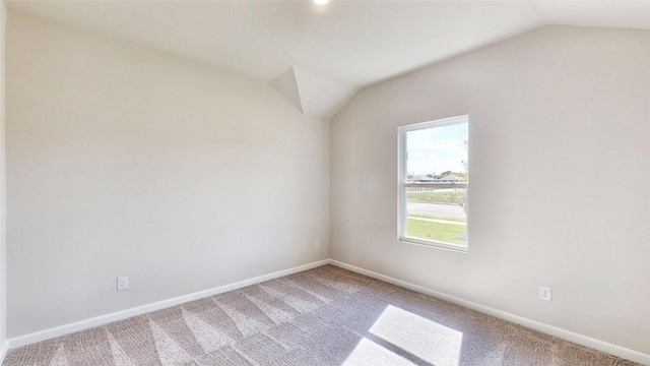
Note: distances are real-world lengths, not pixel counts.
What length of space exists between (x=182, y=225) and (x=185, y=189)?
368 mm

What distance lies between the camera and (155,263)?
2789 millimetres

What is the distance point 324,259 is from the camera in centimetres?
430

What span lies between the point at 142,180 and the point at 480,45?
134 inches

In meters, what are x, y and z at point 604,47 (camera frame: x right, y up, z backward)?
(2.06, 1.00, -2.10)

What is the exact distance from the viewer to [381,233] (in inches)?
144

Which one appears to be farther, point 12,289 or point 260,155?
point 260,155

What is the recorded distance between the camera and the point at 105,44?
2.52 meters

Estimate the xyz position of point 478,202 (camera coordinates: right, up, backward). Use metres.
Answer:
(1.49, -0.19, -2.77)

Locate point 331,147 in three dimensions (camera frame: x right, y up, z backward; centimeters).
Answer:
(10, 53, -429)

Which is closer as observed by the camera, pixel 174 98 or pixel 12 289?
pixel 12 289

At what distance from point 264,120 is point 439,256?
2.58m

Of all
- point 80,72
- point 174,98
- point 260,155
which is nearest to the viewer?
point 80,72

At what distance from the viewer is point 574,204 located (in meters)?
2.23

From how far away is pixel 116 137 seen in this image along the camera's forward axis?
257 cm

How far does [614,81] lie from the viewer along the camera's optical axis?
6.76 ft

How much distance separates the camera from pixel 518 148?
98.5 inches

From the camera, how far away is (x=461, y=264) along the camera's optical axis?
2891mm

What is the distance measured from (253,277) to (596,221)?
3.31 m

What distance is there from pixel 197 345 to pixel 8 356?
4.23 ft

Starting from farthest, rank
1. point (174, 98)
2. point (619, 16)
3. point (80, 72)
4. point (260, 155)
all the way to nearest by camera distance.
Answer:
point (260, 155) → point (174, 98) → point (80, 72) → point (619, 16)

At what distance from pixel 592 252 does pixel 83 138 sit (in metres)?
4.18

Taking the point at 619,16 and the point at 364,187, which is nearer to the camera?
the point at 619,16
